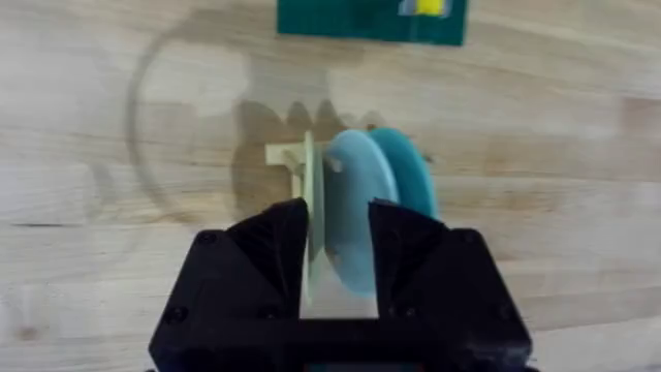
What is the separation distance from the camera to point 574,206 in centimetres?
41.1

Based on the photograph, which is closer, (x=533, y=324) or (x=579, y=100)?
(x=579, y=100)

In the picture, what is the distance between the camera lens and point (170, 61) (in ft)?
0.89

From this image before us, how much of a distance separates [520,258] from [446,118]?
0.597 ft

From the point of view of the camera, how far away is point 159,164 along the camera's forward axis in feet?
0.93

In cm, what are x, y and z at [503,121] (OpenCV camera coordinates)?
(16.1, -5.7, 36.1)

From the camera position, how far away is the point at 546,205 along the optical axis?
0.40 metres

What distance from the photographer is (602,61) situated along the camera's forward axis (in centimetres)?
37.8

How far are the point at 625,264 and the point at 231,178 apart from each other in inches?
18.54

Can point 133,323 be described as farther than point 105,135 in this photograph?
Yes

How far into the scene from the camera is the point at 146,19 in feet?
0.85

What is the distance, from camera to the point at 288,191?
1.038 ft

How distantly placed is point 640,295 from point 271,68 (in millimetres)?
527

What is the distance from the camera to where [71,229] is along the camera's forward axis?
0.907 ft

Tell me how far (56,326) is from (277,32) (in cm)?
28.0

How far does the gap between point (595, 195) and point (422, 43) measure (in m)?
0.27

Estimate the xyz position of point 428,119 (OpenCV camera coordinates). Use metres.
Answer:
(0.083, -0.055, 0.338)

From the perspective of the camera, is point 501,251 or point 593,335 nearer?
point 501,251

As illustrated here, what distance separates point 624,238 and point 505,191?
19.0 centimetres

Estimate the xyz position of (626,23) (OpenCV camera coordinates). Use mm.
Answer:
(290, -157, 375)

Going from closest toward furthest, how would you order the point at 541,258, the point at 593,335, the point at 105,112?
1. the point at 105,112
2. the point at 541,258
3. the point at 593,335

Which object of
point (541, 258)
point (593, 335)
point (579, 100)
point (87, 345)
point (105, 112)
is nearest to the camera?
point (105, 112)

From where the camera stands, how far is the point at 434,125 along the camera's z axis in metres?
0.34
